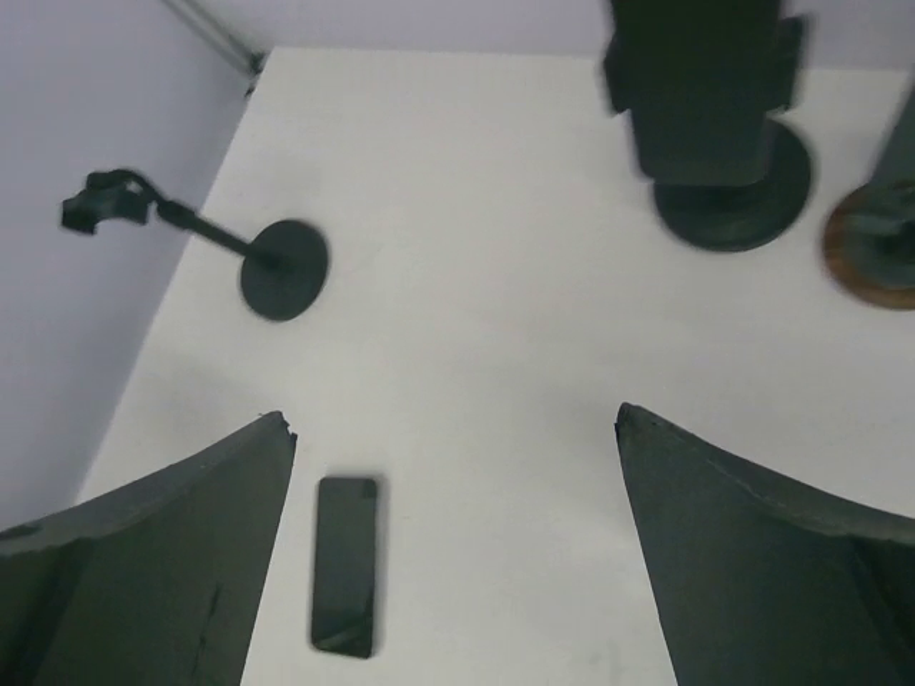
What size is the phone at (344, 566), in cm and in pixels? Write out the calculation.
Real size ≈ 14.5 cm
Edge pixels: (341, 654), (348, 477)
Apparent size = √((348 - 341)² + (654 - 477)²) = 177 px
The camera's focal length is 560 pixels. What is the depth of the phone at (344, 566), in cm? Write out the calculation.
Distance = focal length · real size / apparent size = 560 · 14.5 / 177 = 45.9 cm
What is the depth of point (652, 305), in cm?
42.6
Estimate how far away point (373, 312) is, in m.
0.535
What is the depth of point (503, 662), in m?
0.411
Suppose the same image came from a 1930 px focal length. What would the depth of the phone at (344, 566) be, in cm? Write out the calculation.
Distance = focal length · real size / apparent size = 1930 · 14.5 / 177 = 158.1 cm
